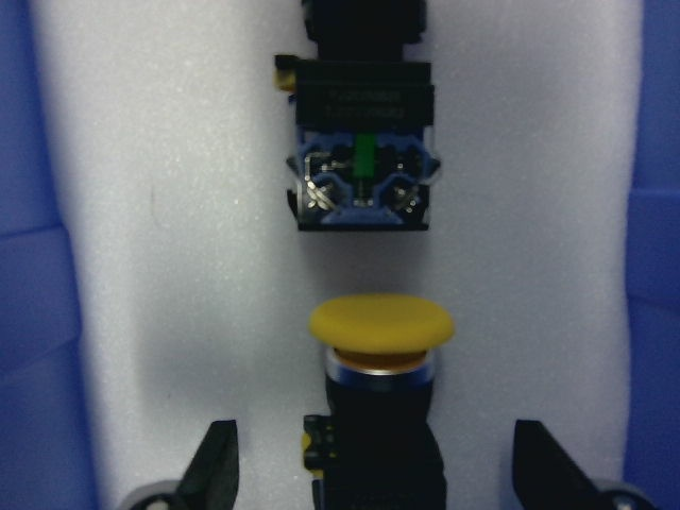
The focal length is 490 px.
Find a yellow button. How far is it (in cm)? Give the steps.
Location: (362, 323)
Endpoints: (309, 323), (453, 323)
Size in the image = 453 - 309 = 144 px
True size: about 4.1 cm
Depth = focal length * true size / size in the image = 490 * 4.1 / 144 = 14.0 cm
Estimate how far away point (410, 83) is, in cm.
11.4
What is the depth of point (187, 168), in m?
0.143
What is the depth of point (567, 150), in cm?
14.9
